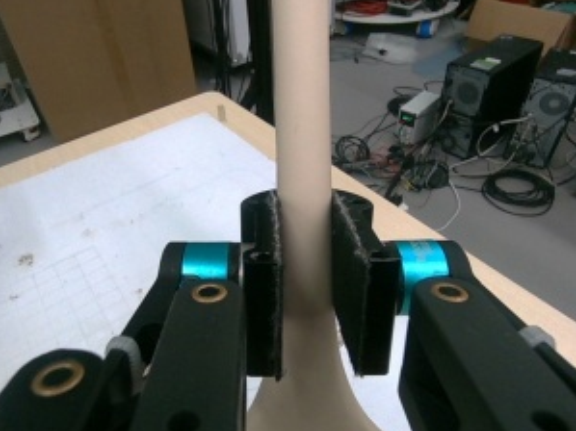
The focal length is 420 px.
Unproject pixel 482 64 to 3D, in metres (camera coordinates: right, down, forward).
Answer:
(0.668, -0.524, 1.480)

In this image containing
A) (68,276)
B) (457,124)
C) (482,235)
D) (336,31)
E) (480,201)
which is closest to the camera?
(68,276)

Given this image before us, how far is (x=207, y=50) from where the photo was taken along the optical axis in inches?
90.07

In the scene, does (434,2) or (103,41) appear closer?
(103,41)

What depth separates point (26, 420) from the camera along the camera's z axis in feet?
0.15

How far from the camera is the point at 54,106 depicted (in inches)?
69.17

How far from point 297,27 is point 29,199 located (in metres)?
0.58

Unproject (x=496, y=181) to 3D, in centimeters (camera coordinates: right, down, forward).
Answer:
(74.5, -12.2, 155.4)

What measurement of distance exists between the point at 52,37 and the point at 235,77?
34.79 inches

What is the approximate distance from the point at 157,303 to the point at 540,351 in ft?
0.20

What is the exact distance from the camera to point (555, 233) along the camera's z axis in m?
1.37

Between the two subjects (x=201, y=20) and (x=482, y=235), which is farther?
(x=201, y=20)

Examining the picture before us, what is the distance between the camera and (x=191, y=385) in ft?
0.16

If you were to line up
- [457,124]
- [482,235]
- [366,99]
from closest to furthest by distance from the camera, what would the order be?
[482,235] < [457,124] < [366,99]

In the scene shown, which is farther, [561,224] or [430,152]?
[430,152]

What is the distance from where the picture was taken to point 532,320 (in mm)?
414

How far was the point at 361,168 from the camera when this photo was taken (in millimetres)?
1646

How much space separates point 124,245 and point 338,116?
163.4 centimetres

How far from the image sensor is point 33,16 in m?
1.53

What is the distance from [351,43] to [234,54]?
91.7 centimetres

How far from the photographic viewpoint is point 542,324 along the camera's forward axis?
410 millimetres

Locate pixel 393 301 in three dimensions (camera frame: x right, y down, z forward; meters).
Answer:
(0.019, 0.016, 0.078)

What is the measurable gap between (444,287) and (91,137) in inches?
28.98
